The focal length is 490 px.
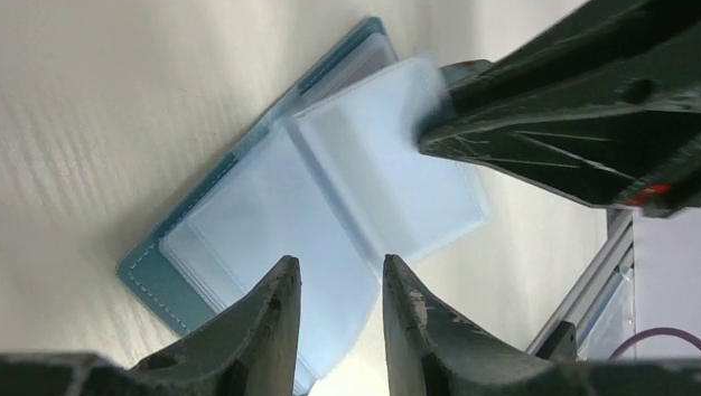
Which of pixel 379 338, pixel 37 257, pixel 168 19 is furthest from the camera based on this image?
pixel 379 338

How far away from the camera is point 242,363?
0.072m

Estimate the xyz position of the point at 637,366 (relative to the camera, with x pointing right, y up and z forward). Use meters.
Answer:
(0.020, -0.012, 0.033)

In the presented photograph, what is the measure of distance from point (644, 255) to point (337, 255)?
52.6cm

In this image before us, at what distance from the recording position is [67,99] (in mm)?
138

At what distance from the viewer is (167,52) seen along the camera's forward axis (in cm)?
15.8

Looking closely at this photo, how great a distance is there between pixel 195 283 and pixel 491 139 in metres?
0.122

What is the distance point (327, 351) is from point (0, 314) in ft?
0.422

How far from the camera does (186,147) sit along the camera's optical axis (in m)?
0.166

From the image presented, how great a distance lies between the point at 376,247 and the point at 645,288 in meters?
0.530

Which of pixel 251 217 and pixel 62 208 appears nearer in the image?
pixel 62 208

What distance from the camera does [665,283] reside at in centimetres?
58.2

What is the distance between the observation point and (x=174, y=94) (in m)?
0.161

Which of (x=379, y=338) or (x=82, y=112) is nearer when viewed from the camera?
(x=82, y=112)

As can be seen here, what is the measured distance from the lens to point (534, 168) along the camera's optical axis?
195 millimetres

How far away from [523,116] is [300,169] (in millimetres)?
85

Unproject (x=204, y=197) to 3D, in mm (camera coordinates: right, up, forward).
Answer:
(-51, 0, 170)

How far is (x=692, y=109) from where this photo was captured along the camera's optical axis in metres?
0.145

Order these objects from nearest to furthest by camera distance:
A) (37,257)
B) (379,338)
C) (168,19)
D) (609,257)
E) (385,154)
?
(37,257)
(168,19)
(385,154)
(379,338)
(609,257)

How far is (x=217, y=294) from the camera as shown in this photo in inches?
6.78

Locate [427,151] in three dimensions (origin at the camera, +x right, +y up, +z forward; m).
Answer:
(0.031, 0.019, 0.197)

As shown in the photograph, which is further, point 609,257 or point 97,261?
point 609,257

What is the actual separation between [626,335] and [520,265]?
325 mm
